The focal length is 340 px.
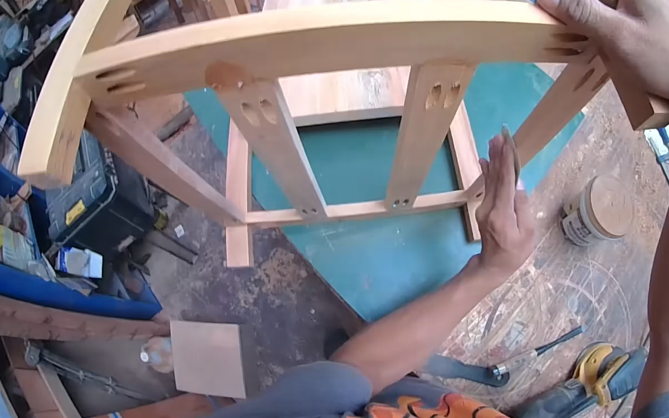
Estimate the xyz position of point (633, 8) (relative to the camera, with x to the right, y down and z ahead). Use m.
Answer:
(0.169, -0.111, 0.114)

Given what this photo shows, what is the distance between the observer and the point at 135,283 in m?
1.389

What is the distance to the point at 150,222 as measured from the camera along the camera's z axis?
1140mm

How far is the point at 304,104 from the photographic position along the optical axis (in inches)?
22.03

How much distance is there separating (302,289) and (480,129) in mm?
1027

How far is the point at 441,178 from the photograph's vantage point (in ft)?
1.974

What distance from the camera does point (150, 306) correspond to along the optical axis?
1.351 metres

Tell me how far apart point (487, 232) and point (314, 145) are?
337 millimetres

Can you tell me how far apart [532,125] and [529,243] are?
140mm

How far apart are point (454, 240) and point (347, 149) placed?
0.248 m

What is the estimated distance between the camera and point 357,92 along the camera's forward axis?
0.566 m

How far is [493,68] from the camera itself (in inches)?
23.39

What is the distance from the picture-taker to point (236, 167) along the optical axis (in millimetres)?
584

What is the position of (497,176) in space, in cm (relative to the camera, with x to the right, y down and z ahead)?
(18.6, -3.4, 36.3)

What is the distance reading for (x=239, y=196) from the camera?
1.892 feet

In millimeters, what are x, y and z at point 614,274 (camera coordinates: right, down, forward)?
(575, 168, 541)
